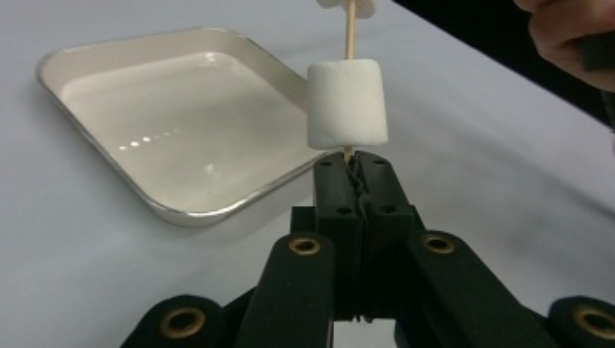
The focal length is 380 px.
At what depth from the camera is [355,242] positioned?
3.02 inches

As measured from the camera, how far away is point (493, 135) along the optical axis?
1.137ft

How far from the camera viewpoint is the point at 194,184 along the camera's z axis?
20.7cm

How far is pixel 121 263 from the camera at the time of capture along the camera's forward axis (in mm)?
167

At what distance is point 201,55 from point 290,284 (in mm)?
272

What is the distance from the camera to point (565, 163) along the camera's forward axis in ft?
1.15

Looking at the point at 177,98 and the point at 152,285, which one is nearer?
the point at 152,285

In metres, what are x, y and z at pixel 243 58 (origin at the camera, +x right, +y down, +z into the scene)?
(-0.051, -0.092, 0.302)

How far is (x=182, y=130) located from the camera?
0.23 m

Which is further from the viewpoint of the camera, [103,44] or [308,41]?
[308,41]

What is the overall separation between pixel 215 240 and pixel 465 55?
0.42m

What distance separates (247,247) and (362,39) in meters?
0.30

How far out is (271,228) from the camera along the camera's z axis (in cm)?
20.3

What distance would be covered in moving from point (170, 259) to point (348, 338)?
89mm

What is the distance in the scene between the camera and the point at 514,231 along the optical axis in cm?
26.0

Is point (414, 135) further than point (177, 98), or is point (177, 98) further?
point (414, 135)

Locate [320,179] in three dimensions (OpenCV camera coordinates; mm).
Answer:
(3, 1, 92)
